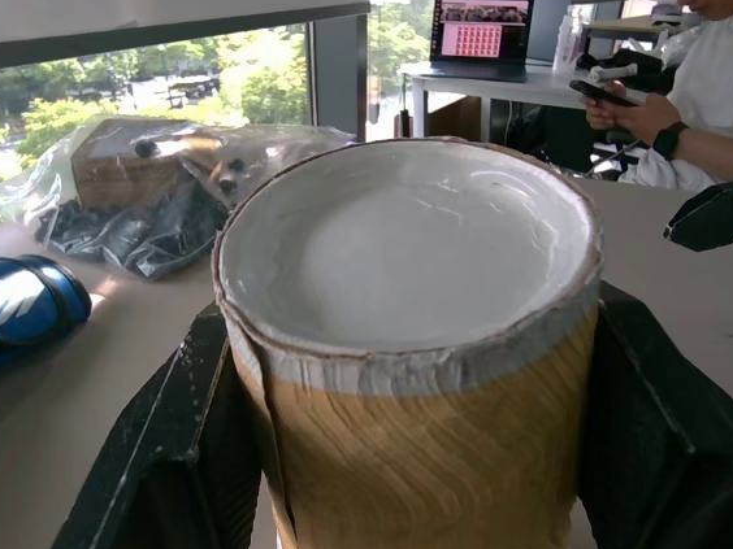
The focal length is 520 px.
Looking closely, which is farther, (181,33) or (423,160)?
(181,33)

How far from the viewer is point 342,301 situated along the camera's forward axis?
6.6 centimetres

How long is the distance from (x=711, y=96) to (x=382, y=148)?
112.9 centimetres

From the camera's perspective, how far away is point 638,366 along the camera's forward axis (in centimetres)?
6.4

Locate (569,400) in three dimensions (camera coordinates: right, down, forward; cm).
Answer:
(2.6, 1.6, 6.6)

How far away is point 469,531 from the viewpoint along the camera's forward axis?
0.218 ft

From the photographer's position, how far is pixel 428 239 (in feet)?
0.248

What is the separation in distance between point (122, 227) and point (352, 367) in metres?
0.445

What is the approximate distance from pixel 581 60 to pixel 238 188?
4.267ft

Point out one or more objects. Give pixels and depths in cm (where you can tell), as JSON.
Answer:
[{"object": "laptop", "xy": [480, 27]}, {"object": "white shirt", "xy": [719, 69], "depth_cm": 95.1}]

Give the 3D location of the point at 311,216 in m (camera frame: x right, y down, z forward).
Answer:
(-0.009, -0.009, 0.081)

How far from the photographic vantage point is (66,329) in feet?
1.192

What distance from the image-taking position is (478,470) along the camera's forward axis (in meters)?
0.062

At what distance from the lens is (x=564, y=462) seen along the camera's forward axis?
0.070m

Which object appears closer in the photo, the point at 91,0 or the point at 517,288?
the point at 517,288

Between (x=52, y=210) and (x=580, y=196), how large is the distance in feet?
1.720

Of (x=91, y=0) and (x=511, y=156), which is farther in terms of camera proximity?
(x=91, y=0)

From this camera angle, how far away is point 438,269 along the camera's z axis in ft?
0.229
